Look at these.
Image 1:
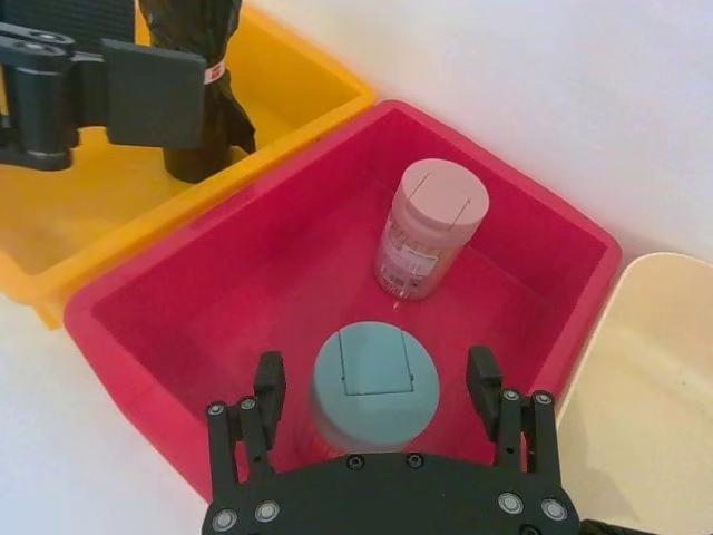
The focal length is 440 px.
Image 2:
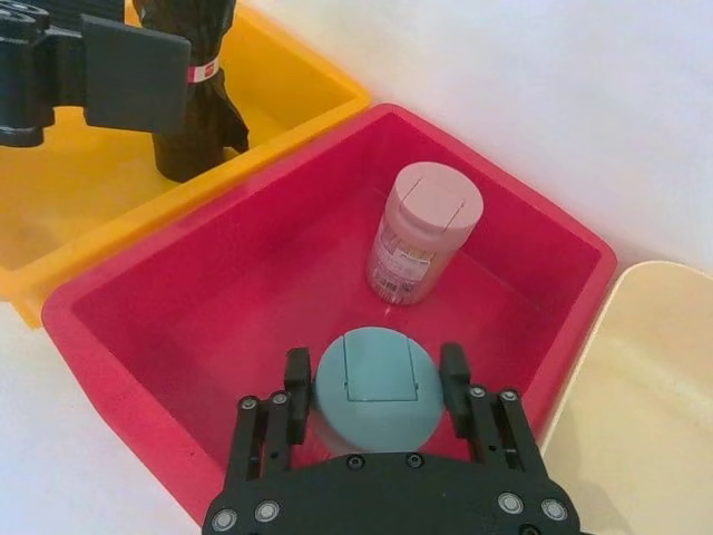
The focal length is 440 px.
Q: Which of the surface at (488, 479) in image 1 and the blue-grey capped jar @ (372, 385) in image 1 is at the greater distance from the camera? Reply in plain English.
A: The blue-grey capped jar @ (372, 385) in image 1 is more distant.
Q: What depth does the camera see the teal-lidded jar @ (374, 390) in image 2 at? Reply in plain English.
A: 14.6 cm.
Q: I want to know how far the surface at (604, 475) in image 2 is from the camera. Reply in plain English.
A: Its depth is about 24.9 cm.
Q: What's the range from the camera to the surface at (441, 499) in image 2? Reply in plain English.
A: Somewhere near 10.0 cm.
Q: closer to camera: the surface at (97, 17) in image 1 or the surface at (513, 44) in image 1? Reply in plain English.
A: Should be the surface at (97, 17) in image 1.
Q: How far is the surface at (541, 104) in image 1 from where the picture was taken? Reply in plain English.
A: It's about 26.3 cm away.
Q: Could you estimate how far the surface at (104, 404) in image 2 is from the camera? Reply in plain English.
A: The depth is 15.2 cm.
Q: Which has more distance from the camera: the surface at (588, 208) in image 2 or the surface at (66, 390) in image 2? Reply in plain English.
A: The surface at (588, 208) in image 2, by depth.
